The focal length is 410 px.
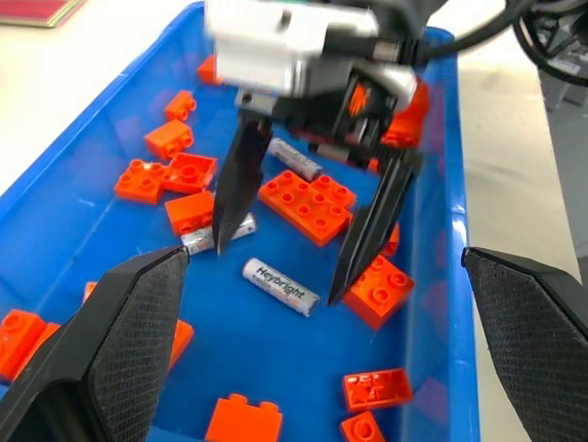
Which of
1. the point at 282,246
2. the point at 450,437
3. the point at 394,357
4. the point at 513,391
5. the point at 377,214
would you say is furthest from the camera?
the point at 282,246

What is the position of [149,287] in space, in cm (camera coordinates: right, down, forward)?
(-2.8, 1.3, 7.6)

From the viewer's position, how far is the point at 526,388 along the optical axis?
0.075 meters

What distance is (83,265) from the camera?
0.240m

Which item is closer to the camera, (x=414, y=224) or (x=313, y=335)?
(x=313, y=335)

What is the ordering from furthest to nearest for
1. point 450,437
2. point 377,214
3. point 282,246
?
1. point 282,246
2. point 377,214
3. point 450,437

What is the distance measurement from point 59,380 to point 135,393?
1.7 centimetres

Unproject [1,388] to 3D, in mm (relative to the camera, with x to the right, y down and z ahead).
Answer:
(-108, 62, 145)

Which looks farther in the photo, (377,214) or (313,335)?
(313,335)

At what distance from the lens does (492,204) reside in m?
0.291

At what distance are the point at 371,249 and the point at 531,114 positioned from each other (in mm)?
286

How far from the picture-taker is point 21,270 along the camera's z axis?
0.671ft

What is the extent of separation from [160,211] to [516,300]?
0.231 m

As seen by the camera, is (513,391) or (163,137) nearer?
(513,391)

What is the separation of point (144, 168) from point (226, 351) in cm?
14.4

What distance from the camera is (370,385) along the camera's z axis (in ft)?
0.621

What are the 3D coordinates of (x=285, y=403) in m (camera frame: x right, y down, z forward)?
(-0.004, 0.088, 0.193)

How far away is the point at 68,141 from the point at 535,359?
9.55 inches

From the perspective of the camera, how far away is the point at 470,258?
10.0 centimetres

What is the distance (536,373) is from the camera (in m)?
0.071

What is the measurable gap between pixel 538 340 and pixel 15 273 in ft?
0.744

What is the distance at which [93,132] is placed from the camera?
245 mm

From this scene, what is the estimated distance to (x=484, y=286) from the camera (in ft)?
0.306
